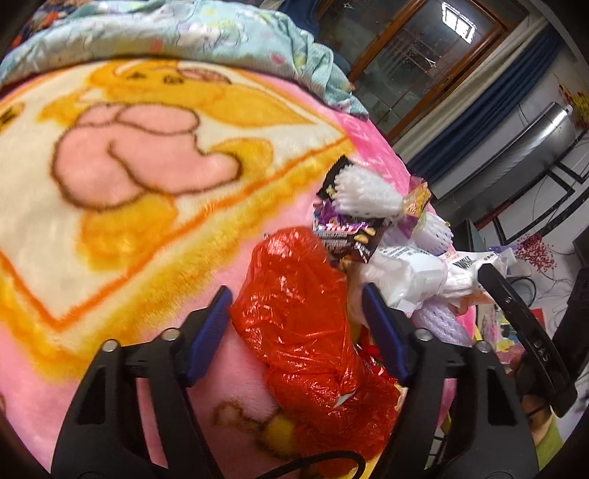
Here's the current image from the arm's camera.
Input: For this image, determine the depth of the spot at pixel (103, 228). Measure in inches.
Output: 4.1 inches
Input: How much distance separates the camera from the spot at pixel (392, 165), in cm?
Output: 37.4 centimetres
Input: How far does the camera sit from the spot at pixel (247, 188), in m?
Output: 0.174 metres
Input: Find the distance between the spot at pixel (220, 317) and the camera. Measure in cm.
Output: 9.6 centimetres
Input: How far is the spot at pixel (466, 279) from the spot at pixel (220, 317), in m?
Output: 0.187 metres
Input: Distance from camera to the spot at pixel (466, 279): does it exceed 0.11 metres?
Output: yes
